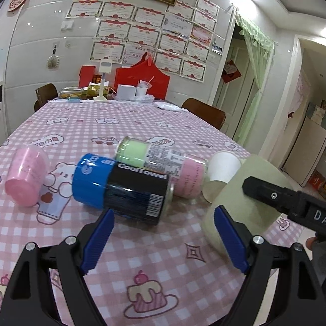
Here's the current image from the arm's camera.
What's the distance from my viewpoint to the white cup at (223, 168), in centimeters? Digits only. 24.7
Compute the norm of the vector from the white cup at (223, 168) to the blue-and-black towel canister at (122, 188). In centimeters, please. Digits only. 17.1
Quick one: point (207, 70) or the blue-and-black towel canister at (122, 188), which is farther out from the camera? point (207, 70)
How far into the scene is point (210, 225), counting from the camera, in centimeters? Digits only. 15.7
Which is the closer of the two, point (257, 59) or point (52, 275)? point (52, 275)
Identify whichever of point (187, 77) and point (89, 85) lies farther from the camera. point (187, 77)
